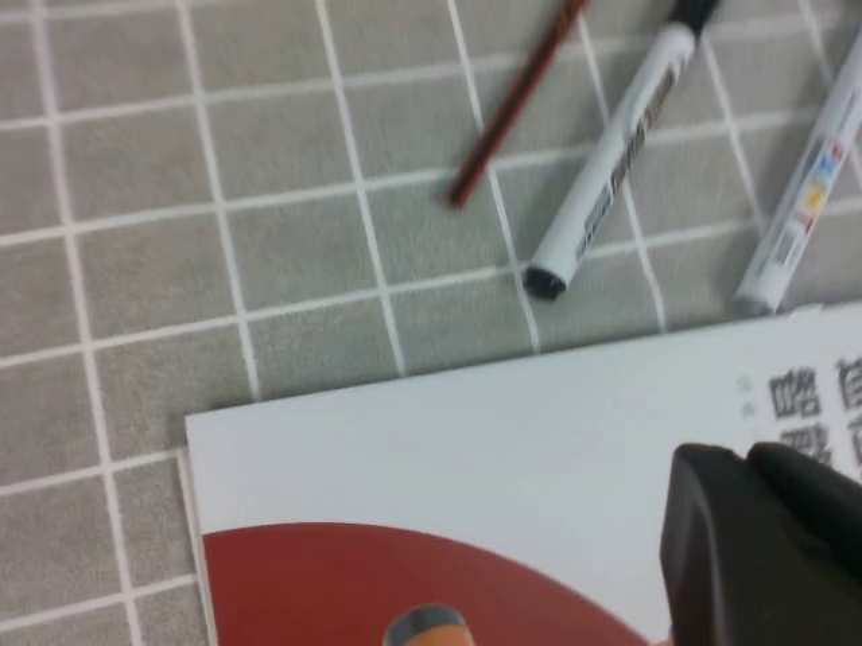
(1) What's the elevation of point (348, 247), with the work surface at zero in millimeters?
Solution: roughly 0 millimetres
